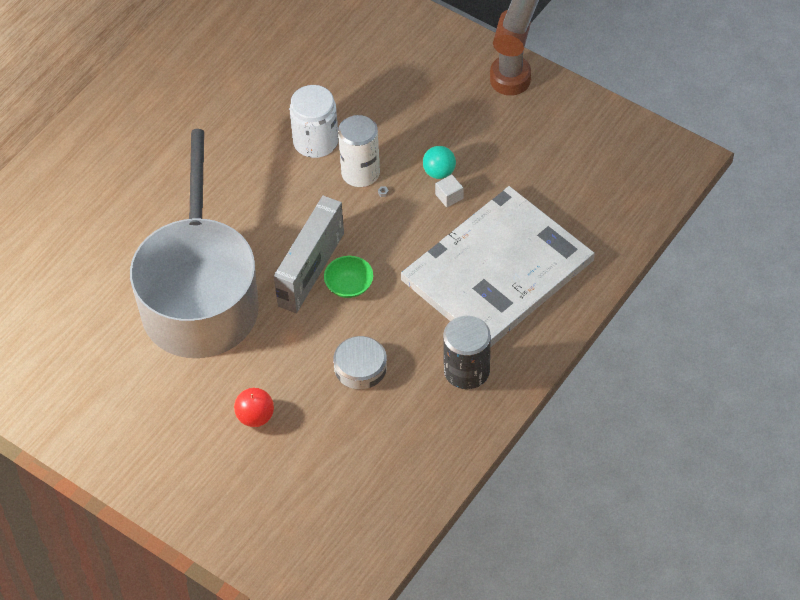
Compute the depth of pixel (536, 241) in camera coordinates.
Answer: 332 cm.
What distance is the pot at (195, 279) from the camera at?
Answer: 331 cm.
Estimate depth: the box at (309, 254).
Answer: 323 cm.
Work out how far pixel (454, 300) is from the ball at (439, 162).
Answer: 27 cm.
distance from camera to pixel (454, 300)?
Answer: 326 cm.
